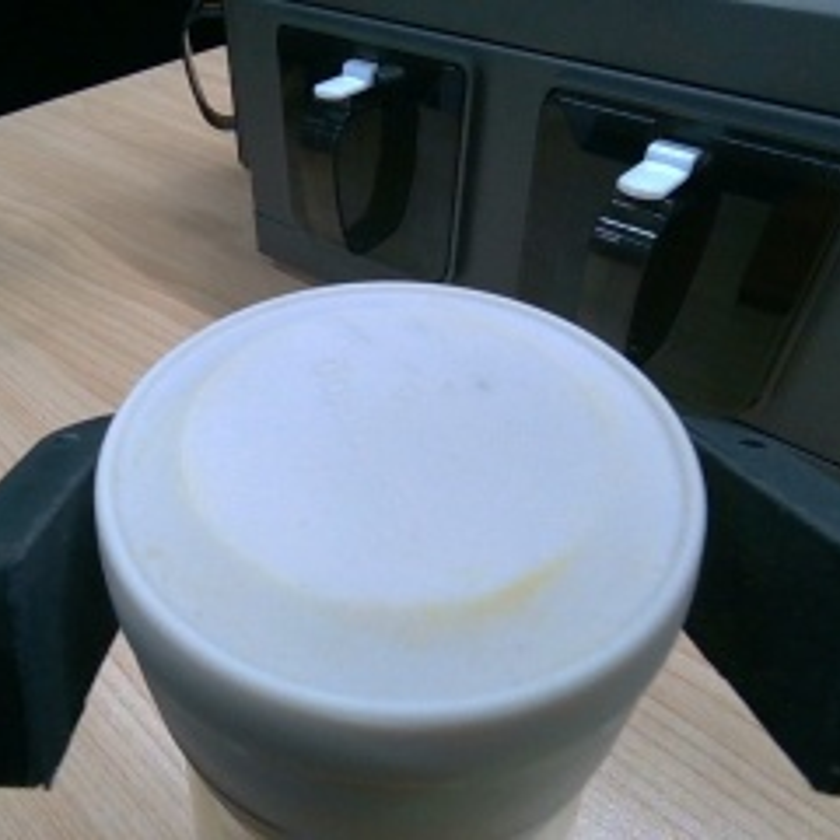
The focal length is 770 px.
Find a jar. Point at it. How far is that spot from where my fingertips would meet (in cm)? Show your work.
Where the fingertips would meet: pixel (388, 466), depth ≈ 11.2 cm
Jar: pixel (400, 526), depth ≈ 6.4 cm
Forward = object depth - fingertip depth = 6.4 - 11.2 = -4.8 cm
Right of the fingertips ≈ -0.3 cm
Down from the fingertips ≈ 0.2 cm
Straight-line distance = √(forward² + right² + down²) = √((-4.8)² + (-0.3)² + 0.2²) = 4.8 cm
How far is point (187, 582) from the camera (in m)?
0.060
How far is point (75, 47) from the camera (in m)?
1.199
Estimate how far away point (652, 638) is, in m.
0.058
